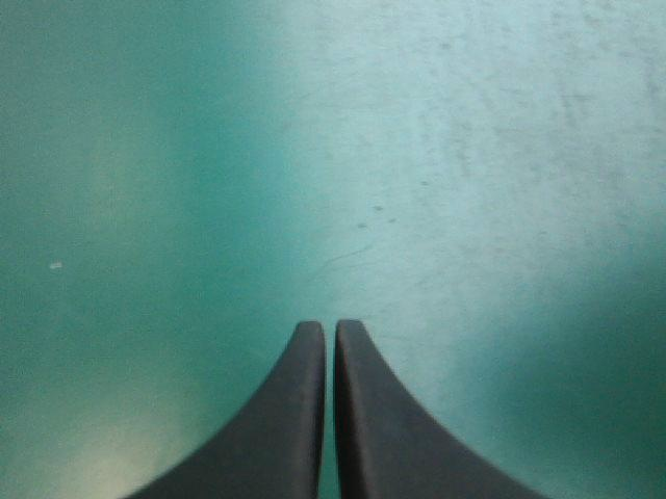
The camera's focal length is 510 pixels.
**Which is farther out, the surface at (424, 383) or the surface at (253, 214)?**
surface at (253, 214)

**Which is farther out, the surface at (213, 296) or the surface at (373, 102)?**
surface at (373, 102)

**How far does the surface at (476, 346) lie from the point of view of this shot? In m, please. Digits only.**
0.270

